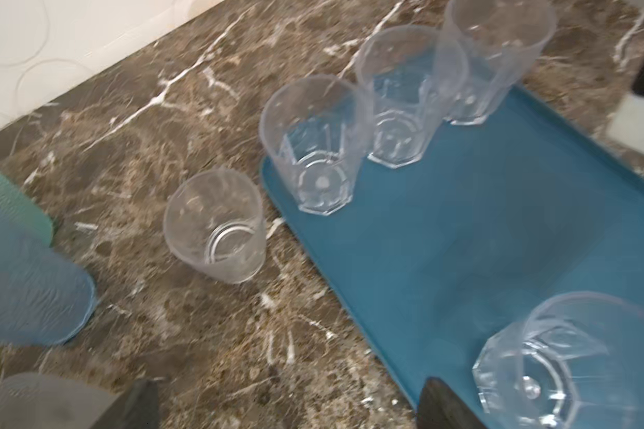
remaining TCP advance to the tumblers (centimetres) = 26.7
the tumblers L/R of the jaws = right
